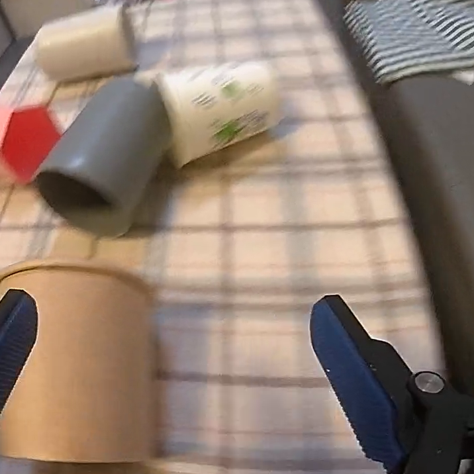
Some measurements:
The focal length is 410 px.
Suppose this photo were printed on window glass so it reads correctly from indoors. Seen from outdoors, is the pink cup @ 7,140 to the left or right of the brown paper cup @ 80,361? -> right
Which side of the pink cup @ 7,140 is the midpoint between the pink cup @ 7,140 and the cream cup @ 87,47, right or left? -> right
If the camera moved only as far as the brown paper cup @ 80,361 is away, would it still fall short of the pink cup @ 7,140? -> yes
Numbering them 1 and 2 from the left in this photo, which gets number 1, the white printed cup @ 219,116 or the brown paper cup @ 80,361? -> the brown paper cup
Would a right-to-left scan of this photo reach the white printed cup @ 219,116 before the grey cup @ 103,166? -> yes
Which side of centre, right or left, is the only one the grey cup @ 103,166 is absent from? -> right
